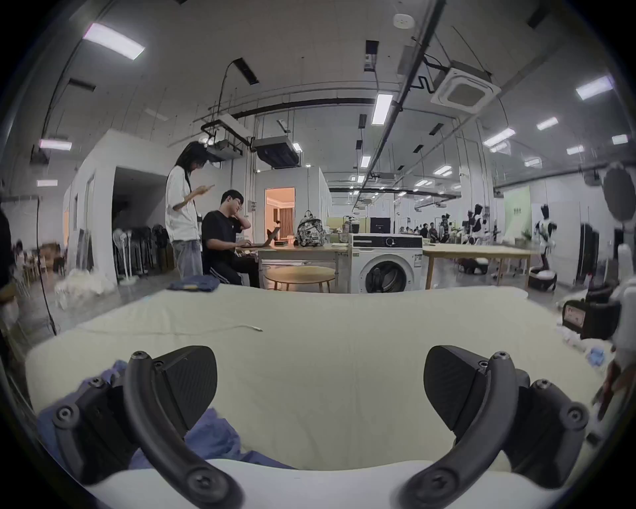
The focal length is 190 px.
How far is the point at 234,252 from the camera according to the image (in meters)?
1.683

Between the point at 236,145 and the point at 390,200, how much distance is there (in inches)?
255.81

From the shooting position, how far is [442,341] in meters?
0.467

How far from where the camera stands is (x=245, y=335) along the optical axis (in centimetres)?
52.4

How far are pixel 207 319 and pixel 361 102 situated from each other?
4.474 metres

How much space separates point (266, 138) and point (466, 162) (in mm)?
6688

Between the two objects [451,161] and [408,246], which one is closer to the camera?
[408,246]

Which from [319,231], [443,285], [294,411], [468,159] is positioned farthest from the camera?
[468,159]

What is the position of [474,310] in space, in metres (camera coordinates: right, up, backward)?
(0.694, -0.247, -0.626)

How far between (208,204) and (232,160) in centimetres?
187.4

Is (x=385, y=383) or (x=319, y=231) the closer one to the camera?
(x=385, y=383)

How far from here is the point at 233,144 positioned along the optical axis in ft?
15.808

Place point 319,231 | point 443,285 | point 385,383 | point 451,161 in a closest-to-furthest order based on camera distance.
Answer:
point 385,383, point 319,231, point 443,285, point 451,161

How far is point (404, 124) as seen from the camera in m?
5.735

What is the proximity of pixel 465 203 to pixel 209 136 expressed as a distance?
27.862 ft

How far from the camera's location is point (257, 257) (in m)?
1.865

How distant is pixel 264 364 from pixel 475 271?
15.277ft

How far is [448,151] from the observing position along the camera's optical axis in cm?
572.7

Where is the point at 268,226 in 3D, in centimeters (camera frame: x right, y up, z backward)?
(-184.0, 104.1, -675.1)

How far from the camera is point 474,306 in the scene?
2.174 ft

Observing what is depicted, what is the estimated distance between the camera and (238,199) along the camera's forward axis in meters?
1.664

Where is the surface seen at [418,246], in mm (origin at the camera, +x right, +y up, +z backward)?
(808, 70, -1388)

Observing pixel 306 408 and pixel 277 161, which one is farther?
pixel 277 161
